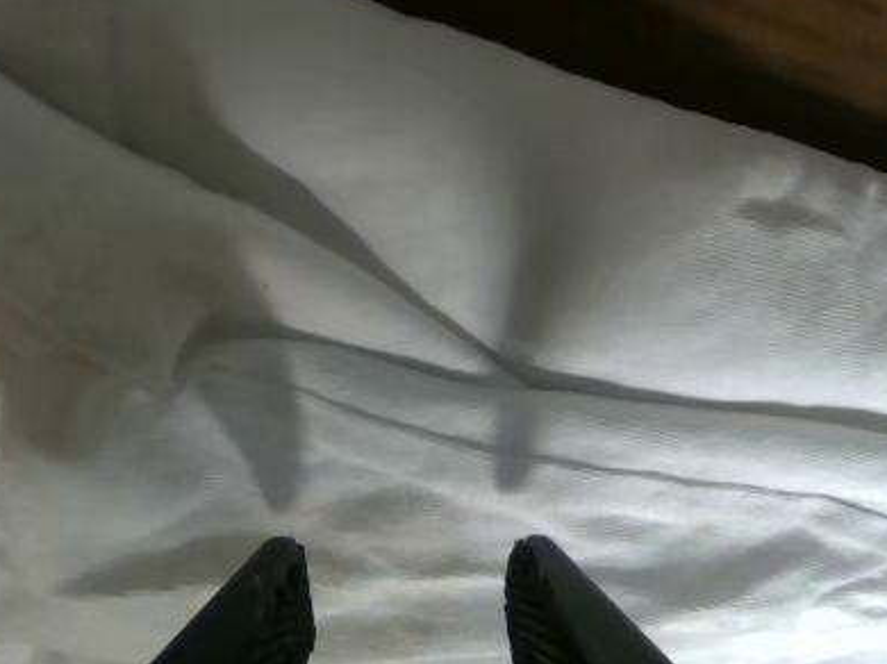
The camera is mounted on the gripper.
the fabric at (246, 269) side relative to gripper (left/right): left
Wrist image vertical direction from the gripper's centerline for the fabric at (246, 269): up
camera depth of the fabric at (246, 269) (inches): 3
